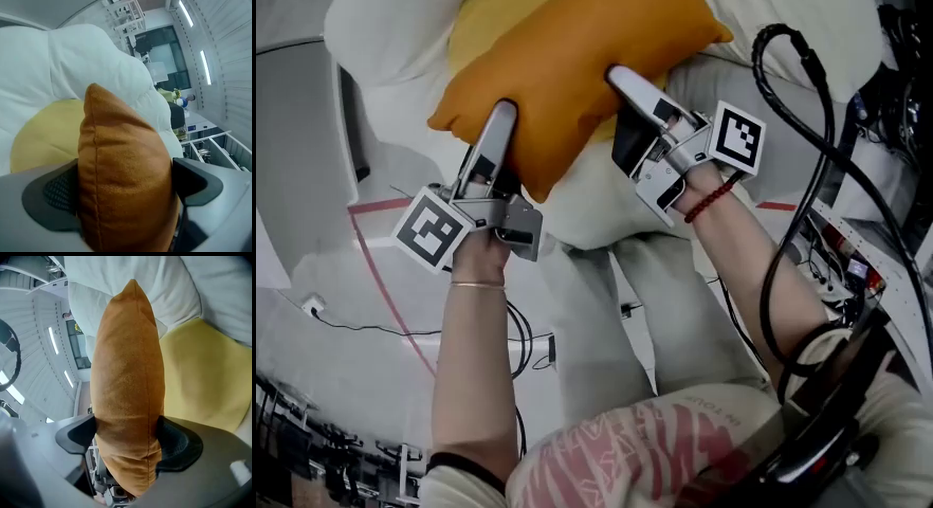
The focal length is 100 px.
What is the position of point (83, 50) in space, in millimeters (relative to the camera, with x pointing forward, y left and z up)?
(176, 102, 176)

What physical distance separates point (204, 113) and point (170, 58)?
3057 millimetres

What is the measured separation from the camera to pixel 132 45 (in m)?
3.37

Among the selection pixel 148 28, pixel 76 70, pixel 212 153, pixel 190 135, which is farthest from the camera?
pixel 190 135

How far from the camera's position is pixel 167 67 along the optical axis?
3.86 m

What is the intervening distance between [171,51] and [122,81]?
16.887 ft

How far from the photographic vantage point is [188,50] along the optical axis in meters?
3.08

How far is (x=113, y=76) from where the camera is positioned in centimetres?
25.4

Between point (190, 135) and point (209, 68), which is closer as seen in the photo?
point (209, 68)

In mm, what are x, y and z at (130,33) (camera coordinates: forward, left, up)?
(1895, -122, 2474)

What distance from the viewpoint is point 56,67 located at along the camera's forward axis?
0.14 metres

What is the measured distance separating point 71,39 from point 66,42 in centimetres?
1.7

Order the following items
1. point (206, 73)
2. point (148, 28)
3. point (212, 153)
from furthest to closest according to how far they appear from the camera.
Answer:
point (148, 28), point (206, 73), point (212, 153)

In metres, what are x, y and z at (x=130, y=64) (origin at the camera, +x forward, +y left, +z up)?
(0.291, -0.014, 0.214)

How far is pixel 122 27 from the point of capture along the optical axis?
1515 millimetres

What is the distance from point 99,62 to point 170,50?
5.21m

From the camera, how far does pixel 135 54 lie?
11.789 feet

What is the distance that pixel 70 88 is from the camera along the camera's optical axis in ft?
0.62

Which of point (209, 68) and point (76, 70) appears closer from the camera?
point (76, 70)

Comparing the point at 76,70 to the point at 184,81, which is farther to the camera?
the point at 184,81

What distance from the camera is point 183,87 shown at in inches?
159.88

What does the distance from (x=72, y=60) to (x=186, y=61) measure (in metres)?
5.39

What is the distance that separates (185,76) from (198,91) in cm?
97.0
